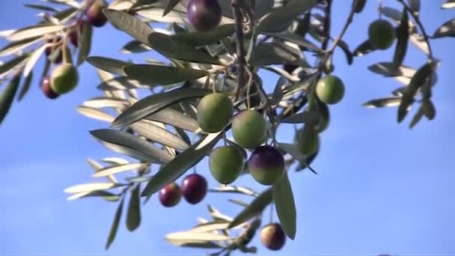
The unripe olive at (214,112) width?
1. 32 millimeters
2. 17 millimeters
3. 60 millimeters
2.
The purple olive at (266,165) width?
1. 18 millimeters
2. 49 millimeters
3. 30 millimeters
1.
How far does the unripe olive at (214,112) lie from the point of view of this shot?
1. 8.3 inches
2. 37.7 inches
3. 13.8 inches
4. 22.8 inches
4.
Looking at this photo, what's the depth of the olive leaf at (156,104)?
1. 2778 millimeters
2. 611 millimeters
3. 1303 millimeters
2.
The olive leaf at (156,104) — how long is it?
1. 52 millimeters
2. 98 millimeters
1.
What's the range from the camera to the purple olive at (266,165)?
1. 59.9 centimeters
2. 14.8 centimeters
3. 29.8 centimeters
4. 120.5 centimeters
1.
